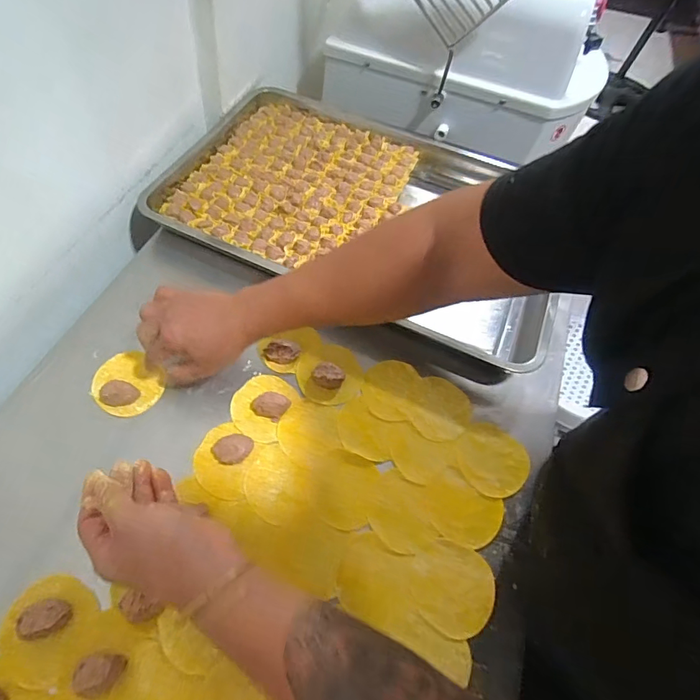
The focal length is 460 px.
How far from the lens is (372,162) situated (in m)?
0.765

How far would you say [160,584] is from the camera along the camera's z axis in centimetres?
30.9

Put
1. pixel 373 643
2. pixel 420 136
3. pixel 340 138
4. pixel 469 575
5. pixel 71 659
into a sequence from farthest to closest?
pixel 420 136
pixel 340 138
pixel 469 575
pixel 71 659
pixel 373 643

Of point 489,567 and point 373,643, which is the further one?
point 489,567

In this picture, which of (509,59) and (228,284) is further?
(509,59)

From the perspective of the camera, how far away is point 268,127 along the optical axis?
0.777m

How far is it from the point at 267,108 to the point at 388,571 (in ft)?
2.504

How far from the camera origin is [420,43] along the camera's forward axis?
821mm

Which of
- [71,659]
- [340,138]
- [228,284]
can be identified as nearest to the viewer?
[71,659]

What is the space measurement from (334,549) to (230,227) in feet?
1.467

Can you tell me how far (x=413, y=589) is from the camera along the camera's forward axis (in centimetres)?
47.1

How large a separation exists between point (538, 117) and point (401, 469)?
724 mm

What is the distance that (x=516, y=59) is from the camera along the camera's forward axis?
0.813 m

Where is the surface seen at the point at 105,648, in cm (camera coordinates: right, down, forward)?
(-22.5, 27.0, 40.6)

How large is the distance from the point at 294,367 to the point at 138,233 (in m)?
0.398

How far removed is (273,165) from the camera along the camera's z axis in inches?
28.57

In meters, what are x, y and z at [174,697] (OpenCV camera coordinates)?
(-0.153, 0.297, 0.391)

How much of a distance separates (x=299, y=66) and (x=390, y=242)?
83.2 centimetres

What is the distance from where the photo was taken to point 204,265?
0.651m

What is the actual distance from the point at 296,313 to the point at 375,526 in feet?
0.784

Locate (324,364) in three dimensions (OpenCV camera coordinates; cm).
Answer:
(-3.6, 1.6, 57.0)

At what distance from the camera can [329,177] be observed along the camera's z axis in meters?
0.732
